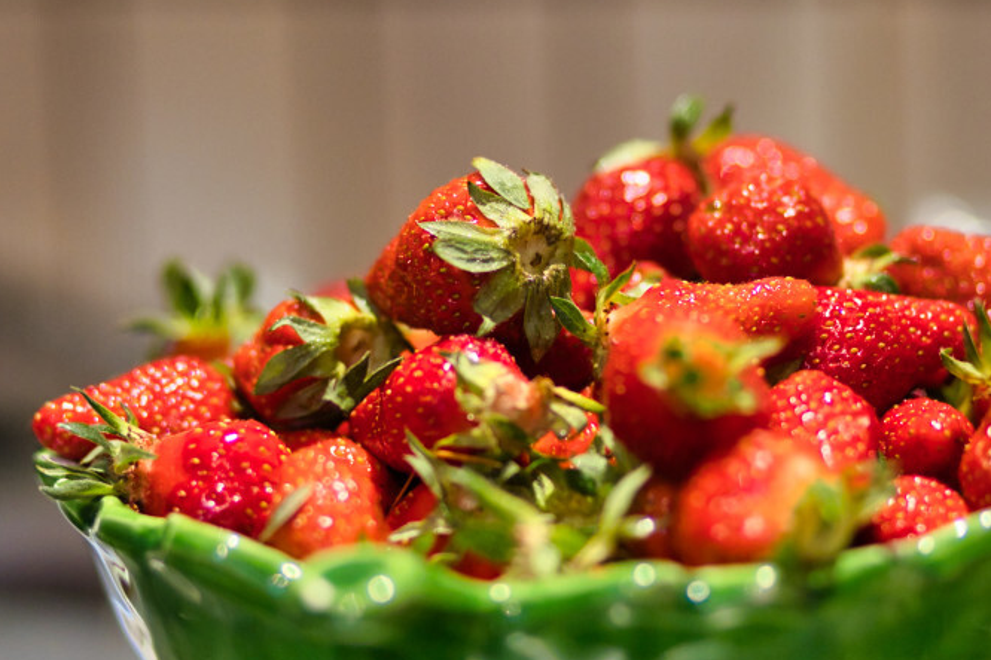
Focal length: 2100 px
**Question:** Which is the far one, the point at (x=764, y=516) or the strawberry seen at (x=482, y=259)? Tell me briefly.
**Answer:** Looks like the strawberry seen at (x=482, y=259).

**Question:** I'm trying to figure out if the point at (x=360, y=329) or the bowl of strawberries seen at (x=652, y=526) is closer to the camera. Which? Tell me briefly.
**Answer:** Going with the bowl of strawberries seen at (x=652, y=526).

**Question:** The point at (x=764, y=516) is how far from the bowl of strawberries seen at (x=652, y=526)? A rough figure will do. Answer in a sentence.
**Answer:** I'd say 2 centimeters.

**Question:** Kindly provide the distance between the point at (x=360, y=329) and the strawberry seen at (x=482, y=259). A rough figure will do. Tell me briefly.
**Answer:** About 4 centimeters.

